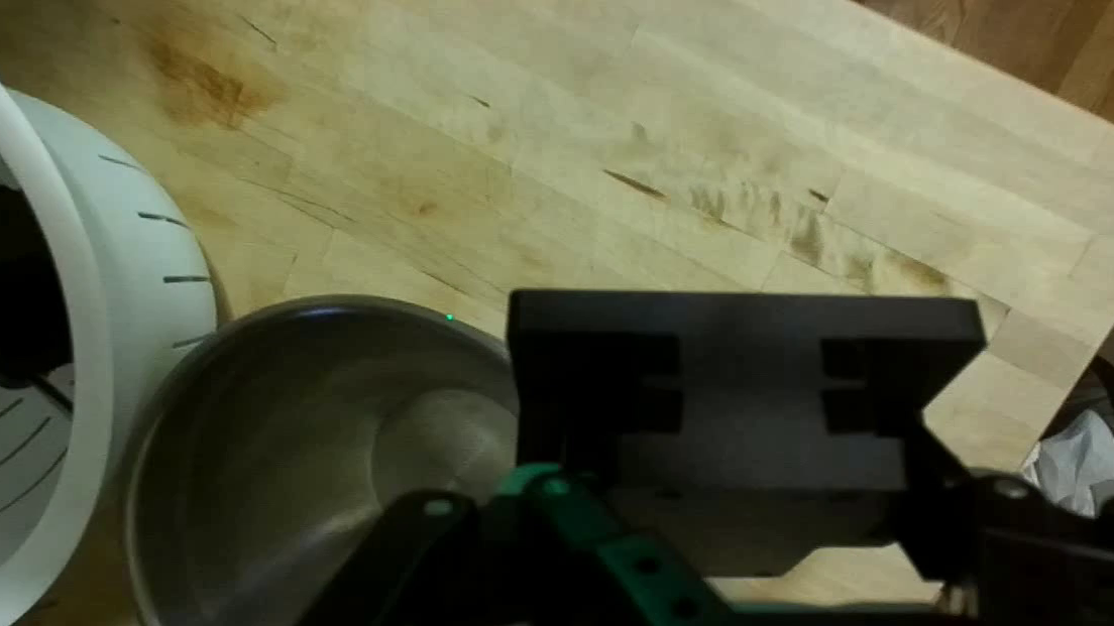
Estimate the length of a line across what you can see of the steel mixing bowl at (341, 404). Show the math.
True size ≈ 17.6 cm
Opposite edges: (135, 595), (461, 323)
Apparent size = √((461 - 135)² + (595 - 323)²) = 425 px
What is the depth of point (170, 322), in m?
0.31
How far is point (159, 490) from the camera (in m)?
0.30
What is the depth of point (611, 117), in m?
0.37
